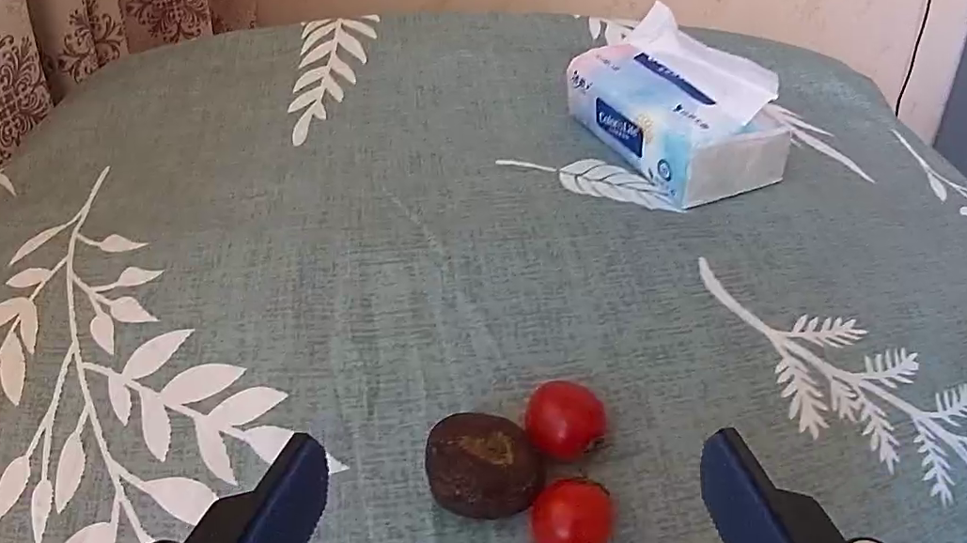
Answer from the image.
> Which would take fewer copies to span the length of a table: the dark wrinkled fruit at pixel x=485, y=471 or the tissue box at pixel x=658, y=119?
The tissue box.
> If a gripper carried one of them right in front of its camera, which would leave less of the scene visible, the small red fruit at pixel x=569, y=514 or the tissue box at pixel x=658, y=119?
The tissue box.
> Which side edge, right or left, would the tissue box at pixel x=658, y=119 leave the frame through if it took the shortest horizontal path out?
Right.
